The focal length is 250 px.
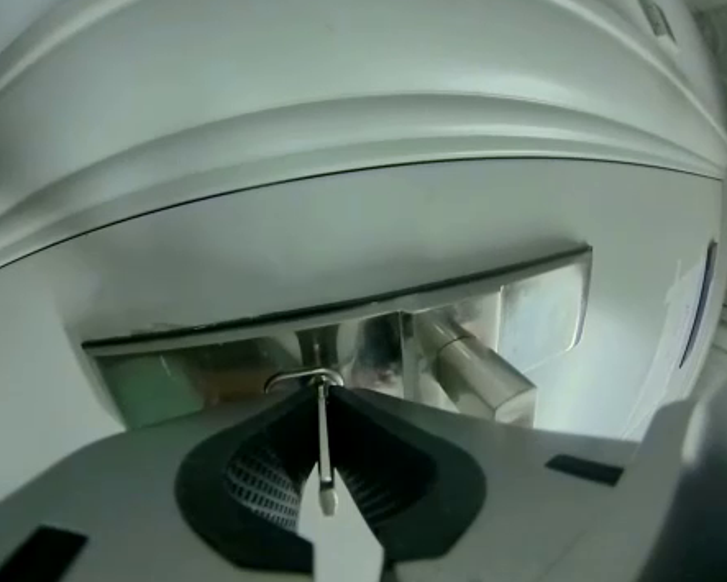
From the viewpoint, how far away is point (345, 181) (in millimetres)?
99

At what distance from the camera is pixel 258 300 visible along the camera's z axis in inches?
4.09

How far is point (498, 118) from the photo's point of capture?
0.338ft

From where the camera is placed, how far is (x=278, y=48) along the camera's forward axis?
64 millimetres

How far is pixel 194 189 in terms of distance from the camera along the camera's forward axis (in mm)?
83

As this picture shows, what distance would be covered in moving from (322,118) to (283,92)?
1.9 centimetres

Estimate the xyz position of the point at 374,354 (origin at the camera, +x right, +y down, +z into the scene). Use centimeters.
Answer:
(0.6, 3.0, 11.7)

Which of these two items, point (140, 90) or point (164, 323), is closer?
point (140, 90)

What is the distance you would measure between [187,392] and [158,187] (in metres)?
0.100

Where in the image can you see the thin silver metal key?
[325, 454]

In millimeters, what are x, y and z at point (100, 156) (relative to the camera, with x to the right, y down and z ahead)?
(-112, -57, 61)

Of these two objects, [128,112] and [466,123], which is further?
[466,123]

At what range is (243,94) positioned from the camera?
0.230 ft

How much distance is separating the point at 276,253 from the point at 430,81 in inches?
4.02

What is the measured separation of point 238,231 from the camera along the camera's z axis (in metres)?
0.093

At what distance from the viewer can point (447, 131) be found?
0.100m

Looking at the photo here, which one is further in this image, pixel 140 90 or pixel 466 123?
pixel 466 123

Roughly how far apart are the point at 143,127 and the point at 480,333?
0.183 m
